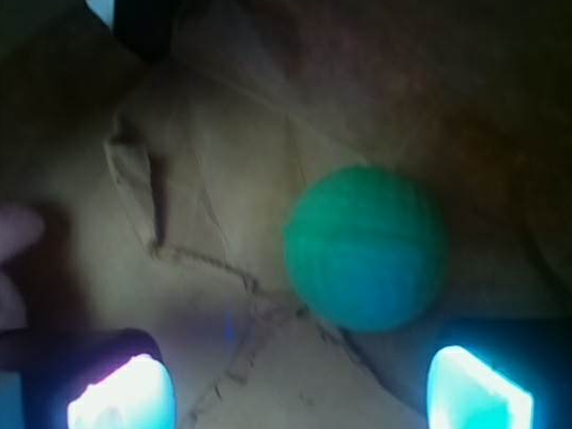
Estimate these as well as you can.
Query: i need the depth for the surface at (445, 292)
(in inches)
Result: Roughly 4.0 inches.
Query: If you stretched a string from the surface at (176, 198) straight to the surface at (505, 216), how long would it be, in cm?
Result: Roughly 9.5 centimeters.
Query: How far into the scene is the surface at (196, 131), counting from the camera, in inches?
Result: Roughly 4.0 inches.
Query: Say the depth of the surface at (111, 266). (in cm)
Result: Roughly 10.5 centimeters.
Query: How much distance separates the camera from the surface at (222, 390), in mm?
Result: Roughly 102 millimeters.
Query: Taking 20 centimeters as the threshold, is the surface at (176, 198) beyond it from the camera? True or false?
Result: False.
